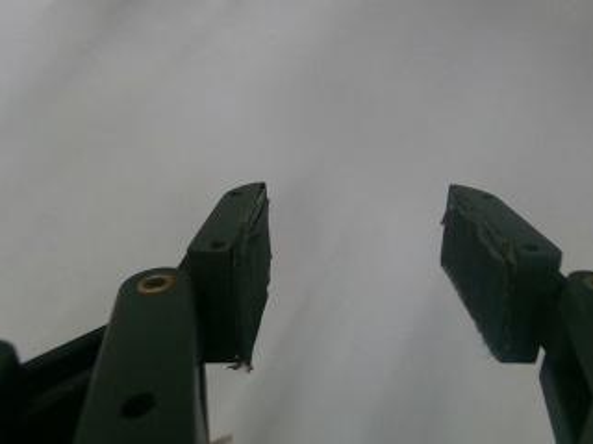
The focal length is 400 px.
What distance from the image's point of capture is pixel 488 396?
0.533ft

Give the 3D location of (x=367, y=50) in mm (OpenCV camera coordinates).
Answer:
(39, -92, 213)

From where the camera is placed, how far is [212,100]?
0.648 feet

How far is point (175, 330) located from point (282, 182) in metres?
0.128

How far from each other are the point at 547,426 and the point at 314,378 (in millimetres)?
102

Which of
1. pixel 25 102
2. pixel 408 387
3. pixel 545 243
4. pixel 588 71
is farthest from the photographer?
pixel 588 71

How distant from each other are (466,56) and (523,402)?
0.179 meters

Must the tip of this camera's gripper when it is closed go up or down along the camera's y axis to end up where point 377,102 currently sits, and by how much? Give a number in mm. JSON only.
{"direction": "up", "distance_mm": 57}

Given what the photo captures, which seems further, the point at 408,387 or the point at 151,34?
the point at 151,34

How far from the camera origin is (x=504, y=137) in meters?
0.202

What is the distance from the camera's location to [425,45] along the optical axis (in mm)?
217

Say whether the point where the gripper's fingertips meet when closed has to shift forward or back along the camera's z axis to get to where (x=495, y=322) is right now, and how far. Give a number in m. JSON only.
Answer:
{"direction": "back", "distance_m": 0.026}

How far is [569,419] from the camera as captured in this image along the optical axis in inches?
2.45

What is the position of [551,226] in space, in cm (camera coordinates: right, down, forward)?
(12.6, 0.2, 18.8)

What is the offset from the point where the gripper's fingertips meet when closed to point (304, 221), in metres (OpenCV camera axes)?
(-0.010, 0.004, 0.075)

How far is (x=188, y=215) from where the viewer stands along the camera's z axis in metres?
0.179

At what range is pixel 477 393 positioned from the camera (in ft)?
0.534

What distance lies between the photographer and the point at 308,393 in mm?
160

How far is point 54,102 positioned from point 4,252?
0.070 m

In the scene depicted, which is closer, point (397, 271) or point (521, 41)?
point (397, 271)

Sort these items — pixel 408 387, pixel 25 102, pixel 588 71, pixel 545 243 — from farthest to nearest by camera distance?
pixel 588 71 → pixel 25 102 → pixel 408 387 → pixel 545 243

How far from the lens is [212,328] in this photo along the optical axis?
0.265 ft

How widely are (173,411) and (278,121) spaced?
0.163 meters

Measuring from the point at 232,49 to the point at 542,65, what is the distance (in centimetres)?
17.4

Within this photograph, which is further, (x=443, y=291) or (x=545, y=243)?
(x=443, y=291)

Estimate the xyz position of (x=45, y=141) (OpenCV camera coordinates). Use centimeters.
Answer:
(-11.0, -3.5, 18.6)

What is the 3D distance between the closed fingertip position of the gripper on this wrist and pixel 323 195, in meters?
0.080
